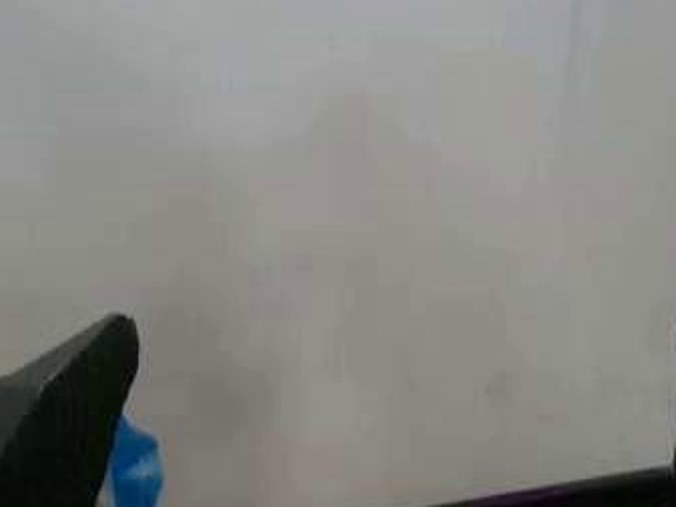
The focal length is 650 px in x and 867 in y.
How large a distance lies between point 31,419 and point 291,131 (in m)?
0.441

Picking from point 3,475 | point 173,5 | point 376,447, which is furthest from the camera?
point 376,447

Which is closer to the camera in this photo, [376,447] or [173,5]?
[173,5]

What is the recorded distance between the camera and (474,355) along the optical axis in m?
0.589

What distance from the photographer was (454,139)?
52.0 cm

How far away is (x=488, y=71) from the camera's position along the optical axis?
1.652 ft

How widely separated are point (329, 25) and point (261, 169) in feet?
0.327

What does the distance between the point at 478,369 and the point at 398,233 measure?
13.0 cm

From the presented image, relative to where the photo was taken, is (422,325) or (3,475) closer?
(3,475)

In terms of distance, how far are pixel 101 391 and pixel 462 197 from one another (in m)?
0.460

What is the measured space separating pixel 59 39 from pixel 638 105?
1.454 ft

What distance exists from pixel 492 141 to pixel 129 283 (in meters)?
0.314

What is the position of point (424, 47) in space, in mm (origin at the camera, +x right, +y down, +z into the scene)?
(64, -115, 496)

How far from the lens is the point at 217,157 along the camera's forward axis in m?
0.519

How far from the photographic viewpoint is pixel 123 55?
0.491m

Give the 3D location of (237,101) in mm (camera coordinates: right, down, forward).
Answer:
(-77, -86, 505)

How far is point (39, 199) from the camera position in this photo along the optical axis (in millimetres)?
525

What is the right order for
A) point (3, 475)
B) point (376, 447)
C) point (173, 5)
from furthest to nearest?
point (376, 447) → point (173, 5) → point (3, 475)

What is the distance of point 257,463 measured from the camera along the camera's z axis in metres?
0.623

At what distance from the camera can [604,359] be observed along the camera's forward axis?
0.595m

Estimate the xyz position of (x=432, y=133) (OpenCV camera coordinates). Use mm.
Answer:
(73, -70, 518)

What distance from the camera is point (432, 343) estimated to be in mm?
583
